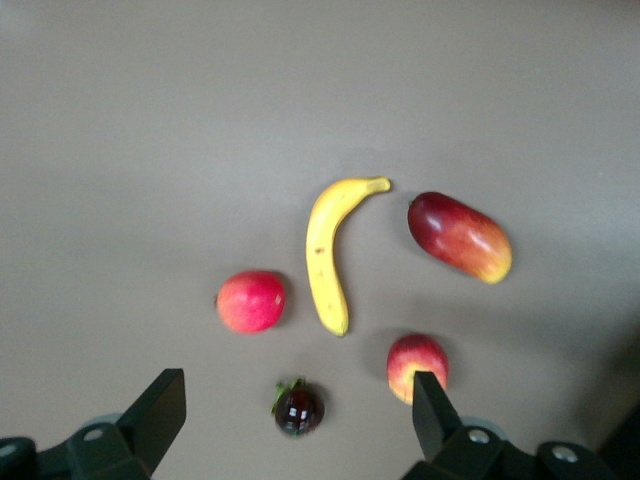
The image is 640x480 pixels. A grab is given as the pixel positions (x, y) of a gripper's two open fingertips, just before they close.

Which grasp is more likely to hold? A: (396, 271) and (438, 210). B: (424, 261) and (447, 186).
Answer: B

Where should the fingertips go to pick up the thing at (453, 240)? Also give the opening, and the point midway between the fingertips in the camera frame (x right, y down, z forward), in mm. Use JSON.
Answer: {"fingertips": [[438, 269], [477, 199]], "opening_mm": 85, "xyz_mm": [145, -10, 417]}

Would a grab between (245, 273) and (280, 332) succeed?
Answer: No

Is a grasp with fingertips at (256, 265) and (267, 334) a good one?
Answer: Yes

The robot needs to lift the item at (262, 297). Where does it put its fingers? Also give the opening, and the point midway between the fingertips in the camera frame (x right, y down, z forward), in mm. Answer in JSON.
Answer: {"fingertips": [[234, 268], [272, 333]], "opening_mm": 90, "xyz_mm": [-84, 68, 464]}

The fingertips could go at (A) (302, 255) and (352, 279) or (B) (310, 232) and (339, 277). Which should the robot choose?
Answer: A

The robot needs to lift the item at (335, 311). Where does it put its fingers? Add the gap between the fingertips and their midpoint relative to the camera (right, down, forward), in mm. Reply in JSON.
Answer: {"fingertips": [[302, 240], [346, 253]], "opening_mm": 57, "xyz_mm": [1, 3, 468]}

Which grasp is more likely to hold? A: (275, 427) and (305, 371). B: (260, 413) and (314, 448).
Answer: A

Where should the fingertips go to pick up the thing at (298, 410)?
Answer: [[273, 389], [328, 424]]

